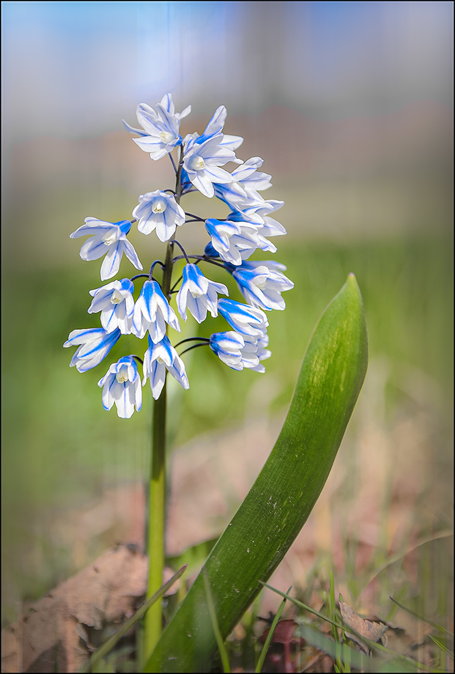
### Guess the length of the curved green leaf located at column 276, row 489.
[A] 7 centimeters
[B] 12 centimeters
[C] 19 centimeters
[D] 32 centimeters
[B] 12 centimeters

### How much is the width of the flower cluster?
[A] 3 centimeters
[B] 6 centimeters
[B] 6 centimeters

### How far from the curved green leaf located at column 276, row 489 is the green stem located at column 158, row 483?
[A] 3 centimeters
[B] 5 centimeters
[A] 3 centimeters

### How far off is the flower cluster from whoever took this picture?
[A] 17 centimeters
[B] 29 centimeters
[A] 17 centimeters

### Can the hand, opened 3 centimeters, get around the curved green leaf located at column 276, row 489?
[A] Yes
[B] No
[A] Yes

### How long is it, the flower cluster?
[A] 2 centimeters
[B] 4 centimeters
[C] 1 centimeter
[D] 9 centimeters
[D] 9 centimeters

